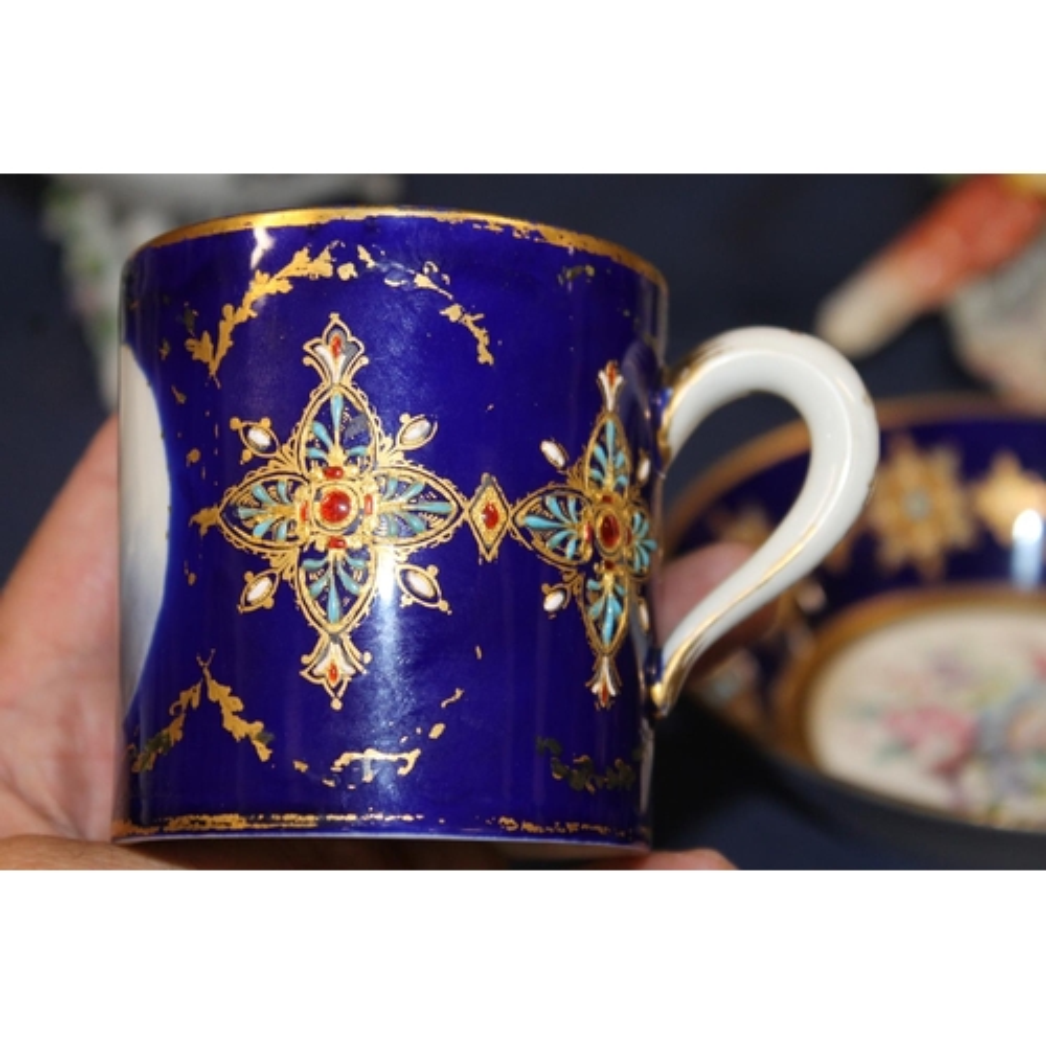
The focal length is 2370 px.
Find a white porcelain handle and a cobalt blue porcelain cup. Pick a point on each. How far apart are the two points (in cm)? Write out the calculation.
White porcelain handle: at (819, 494), depth ≈ 26.8 cm
Cobalt blue porcelain cup: at (421, 524), depth ≈ 24.7 cm
Difference across the image ≈ 4.4 cm
Depth difference = 26.8 - 24.7 = 2.1 cm
Distance = √(difference across the image² + depth difference²) = √(4.4² + 2.1²) = 4.9 cm
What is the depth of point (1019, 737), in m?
0.347
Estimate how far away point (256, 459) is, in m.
0.249
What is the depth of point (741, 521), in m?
0.369
